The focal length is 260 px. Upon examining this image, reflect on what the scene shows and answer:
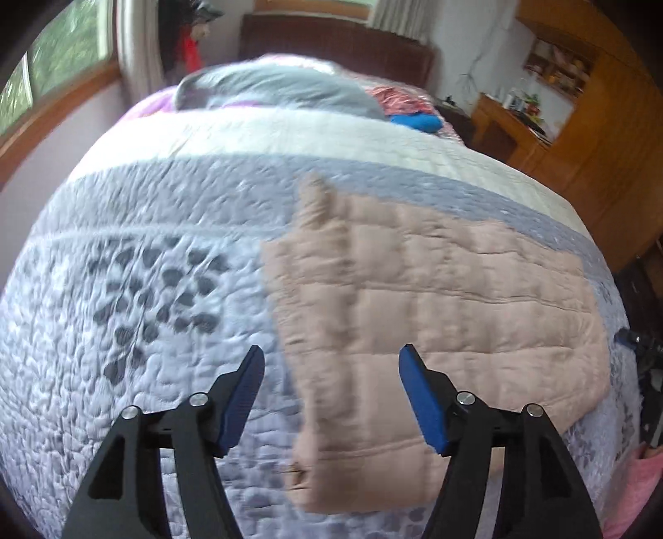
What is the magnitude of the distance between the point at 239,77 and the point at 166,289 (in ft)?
2.41

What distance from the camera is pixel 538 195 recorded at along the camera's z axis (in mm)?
491

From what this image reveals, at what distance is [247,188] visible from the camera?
284 millimetres

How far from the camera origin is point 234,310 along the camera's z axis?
20.8 cm

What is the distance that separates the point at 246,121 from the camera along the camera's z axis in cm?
38.6

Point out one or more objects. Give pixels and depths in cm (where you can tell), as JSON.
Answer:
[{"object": "dark wooden headboard", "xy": [340, 46]}, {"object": "grey-lilac bedspread", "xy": [145, 299], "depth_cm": 19.3}]

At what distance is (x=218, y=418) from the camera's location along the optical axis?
0.07 meters

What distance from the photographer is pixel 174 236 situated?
23.2 centimetres

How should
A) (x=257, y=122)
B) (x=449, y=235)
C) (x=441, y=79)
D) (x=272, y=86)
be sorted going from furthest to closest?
(x=441, y=79) > (x=272, y=86) > (x=257, y=122) > (x=449, y=235)

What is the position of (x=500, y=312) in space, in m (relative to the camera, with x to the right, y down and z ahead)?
(0.173, 0.031, 0.219)

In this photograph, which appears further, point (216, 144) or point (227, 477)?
point (216, 144)

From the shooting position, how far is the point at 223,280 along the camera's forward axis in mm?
220

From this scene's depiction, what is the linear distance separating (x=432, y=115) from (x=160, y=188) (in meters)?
1.50

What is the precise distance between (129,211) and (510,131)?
2.66 metres

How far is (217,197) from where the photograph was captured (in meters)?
0.27

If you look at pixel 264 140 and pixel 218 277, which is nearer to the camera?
pixel 218 277

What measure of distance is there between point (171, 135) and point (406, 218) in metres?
0.43

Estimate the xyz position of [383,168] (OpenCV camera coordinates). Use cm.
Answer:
(7.8, -17.4, 35.5)
